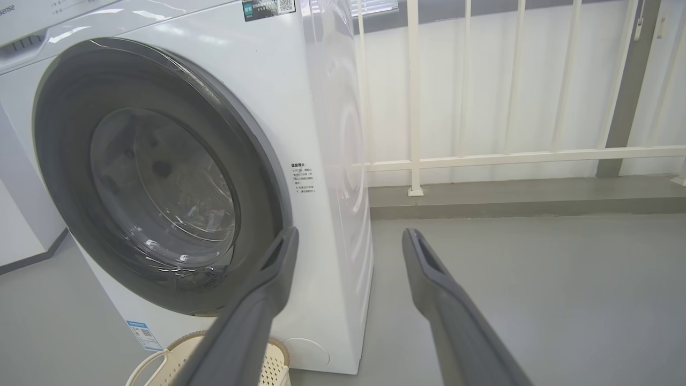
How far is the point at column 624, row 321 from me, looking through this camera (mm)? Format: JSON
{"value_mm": 574}
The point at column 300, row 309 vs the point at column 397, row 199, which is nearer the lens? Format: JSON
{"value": "point at column 300, row 309"}
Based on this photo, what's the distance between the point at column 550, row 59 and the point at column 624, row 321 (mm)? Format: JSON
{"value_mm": 880}
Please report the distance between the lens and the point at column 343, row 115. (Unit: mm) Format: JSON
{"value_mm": 484}
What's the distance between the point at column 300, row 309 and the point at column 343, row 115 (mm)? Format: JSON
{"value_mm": 368}
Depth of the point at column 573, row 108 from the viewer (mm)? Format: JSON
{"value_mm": 978}
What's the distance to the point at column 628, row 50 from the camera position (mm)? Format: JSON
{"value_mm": 846}
